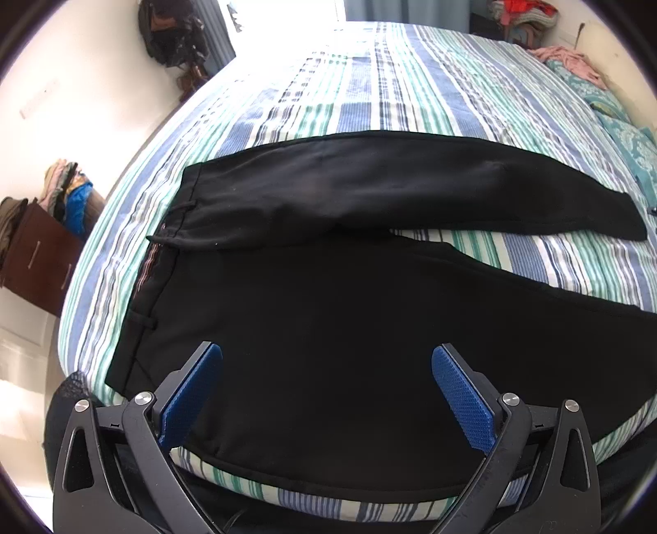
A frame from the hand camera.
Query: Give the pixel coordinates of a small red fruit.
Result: Small red fruit not visible
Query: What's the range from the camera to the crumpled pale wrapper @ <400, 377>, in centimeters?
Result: Not in the image
